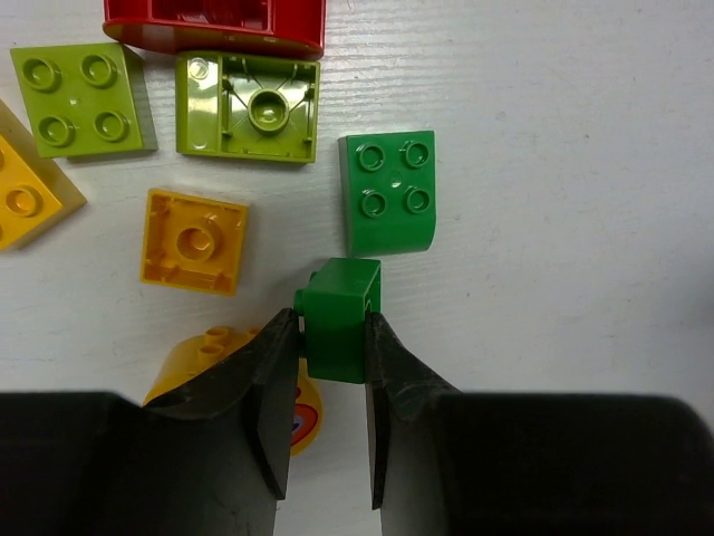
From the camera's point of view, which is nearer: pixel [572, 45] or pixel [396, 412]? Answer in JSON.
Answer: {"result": "pixel [396, 412]"}
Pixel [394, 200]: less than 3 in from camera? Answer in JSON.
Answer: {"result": false}
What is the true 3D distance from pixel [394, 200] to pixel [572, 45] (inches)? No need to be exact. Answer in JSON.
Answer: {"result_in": 4}
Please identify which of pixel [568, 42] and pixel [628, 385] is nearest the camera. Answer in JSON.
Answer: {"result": "pixel [568, 42]"}
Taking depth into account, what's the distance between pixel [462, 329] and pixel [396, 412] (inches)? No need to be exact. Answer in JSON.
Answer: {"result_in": 5}
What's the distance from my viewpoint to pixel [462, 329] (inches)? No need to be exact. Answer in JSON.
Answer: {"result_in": 8}
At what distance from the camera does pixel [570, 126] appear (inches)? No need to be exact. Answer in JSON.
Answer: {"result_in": 7}
